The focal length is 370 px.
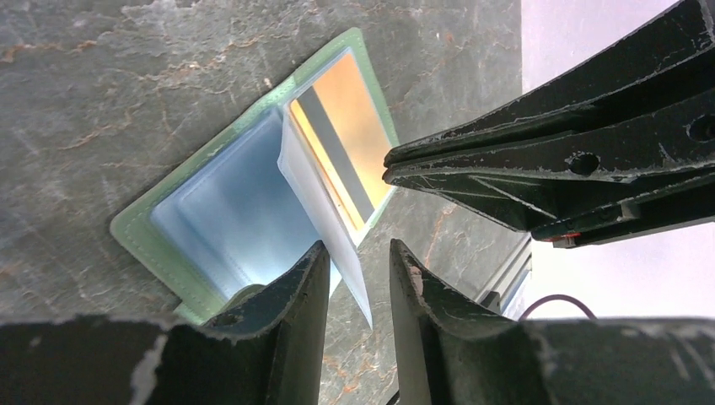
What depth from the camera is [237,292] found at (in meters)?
0.151

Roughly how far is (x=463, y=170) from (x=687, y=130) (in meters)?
0.071

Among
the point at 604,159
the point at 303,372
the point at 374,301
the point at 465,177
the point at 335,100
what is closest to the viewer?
the point at 303,372

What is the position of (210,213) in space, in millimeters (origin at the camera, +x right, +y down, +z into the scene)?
(-58, 4, 138)

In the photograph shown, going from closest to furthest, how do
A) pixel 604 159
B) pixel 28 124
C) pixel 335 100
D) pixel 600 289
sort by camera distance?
1. pixel 28 124
2. pixel 604 159
3. pixel 335 100
4. pixel 600 289

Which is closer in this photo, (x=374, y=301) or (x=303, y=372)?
(x=303, y=372)

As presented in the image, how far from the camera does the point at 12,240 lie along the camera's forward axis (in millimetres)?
101

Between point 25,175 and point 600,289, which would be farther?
point 600,289

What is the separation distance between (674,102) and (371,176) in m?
0.143

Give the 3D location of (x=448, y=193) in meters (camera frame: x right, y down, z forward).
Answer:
(0.041, -0.005, 0.178)

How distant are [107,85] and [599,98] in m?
0.167

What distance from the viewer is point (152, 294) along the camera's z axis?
0.131 metres

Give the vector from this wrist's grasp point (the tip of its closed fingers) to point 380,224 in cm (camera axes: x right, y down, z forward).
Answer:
(1.4, -0.5, 9.8)

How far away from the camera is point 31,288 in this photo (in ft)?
0.342

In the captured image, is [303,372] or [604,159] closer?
[303,372]

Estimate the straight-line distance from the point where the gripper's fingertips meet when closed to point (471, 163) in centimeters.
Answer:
5.8

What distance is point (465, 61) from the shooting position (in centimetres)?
35.2

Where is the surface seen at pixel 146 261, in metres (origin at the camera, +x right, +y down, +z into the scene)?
(-0.075, 0.020, 0.125)

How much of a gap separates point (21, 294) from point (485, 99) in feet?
1.324

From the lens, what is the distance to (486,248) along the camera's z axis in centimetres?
43.0

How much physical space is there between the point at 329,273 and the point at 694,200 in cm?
13.6

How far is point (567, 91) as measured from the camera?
5.41 inches

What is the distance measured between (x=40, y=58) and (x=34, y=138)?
0.075ft

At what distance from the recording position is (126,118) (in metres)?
0.121

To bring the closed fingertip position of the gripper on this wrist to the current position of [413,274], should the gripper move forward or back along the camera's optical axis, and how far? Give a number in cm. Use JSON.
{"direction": "back", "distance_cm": 4.6}

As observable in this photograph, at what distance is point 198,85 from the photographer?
0.462 ft

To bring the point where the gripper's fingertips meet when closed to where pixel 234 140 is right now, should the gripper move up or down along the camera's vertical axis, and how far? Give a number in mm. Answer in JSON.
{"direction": "up", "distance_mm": 44}
